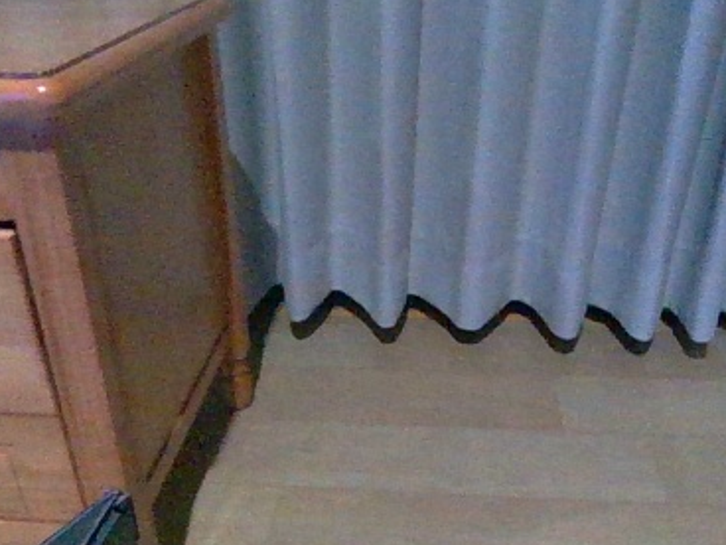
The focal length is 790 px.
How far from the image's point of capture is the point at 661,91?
971mm

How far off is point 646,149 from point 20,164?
2.558 feet

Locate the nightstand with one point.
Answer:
[133,220]

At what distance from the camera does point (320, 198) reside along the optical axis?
42.43 inches

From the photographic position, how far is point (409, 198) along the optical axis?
1.06 meters

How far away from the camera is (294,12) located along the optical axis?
3.063 ft

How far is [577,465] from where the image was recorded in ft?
3.02

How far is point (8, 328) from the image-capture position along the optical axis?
532 millimetres

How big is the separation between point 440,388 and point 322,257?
0.817 feet

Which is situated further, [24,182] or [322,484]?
[322,484]

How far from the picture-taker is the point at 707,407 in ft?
3.37

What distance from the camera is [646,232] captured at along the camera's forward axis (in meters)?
1.05

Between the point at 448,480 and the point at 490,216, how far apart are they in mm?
364

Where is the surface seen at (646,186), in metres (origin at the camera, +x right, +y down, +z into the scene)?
(0.371, -0.112, 1.031)

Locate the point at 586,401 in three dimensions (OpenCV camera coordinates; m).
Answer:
(0.301, 0.174, 1.037)

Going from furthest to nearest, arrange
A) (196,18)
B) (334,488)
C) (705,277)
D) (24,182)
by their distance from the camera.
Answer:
(705,277)
(334,488)
(196,18)
(24,182)

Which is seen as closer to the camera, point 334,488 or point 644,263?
point 334,488

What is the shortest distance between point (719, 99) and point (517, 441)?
1.606 ft
